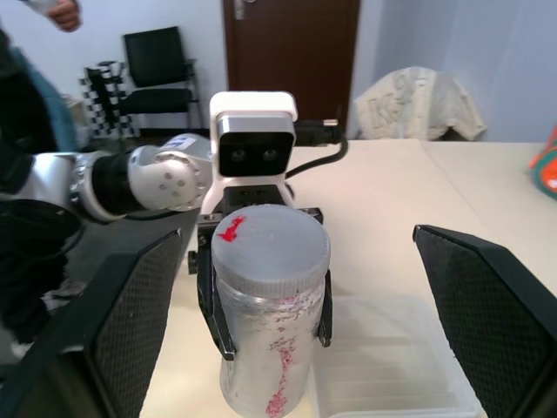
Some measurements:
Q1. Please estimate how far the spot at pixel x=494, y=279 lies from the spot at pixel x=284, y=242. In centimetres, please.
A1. 7.6 centimetres

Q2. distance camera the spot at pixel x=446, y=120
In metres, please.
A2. 1.125 metres

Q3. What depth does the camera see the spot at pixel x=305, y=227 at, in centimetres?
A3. 14.1 centimetres

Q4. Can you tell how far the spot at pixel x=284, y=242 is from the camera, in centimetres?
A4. 13.2 centimetres

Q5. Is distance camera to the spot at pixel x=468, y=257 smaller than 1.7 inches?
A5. no

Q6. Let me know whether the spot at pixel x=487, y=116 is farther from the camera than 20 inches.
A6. yes

